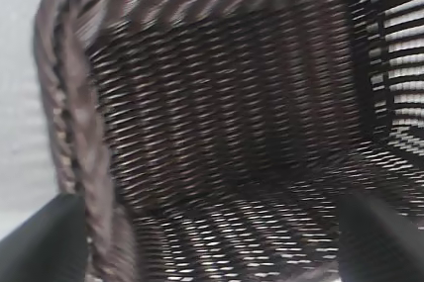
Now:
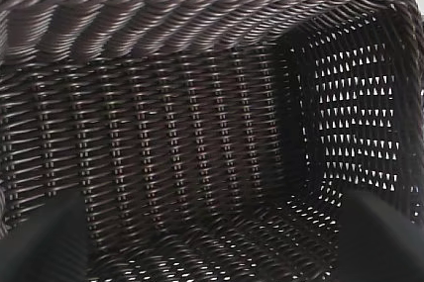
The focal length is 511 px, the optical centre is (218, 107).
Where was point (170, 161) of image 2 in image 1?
[249, 115]
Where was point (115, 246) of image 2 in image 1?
[203, 192]
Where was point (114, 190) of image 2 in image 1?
[200, 143]
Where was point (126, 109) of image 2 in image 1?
[206, 70]
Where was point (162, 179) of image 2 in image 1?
[242, 132]
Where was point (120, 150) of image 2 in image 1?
[203, 108]
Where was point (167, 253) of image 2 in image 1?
[250, 198]
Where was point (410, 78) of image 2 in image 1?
out of view
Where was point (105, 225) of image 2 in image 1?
[194, 174]
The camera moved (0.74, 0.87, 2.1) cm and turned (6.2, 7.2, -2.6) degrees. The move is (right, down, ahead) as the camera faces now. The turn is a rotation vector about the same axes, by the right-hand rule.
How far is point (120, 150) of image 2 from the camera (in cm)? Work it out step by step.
In image 1: (203, 108)
Lens distortion: small
Corrected for the turn = (203, 108) rotated by (-6.2, -7.2, 2.6) degrees = (137, 162)
Shift in x = 137 - 120 = 17 px
Pixels from centre = 137 - 218 = -81 px
Depth = (focal length * move right - pixels from centre * move ahead) / shift = (511 * 0.74 - (-81) * 2.1) / 17 = (378.14 - (-170.1)) / 17 = 548.24 / 17 = 32.2 cm
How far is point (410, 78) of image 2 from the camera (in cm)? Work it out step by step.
In image 1: out of view, so can't triangulate
Estimated depth: about 31.4 cm
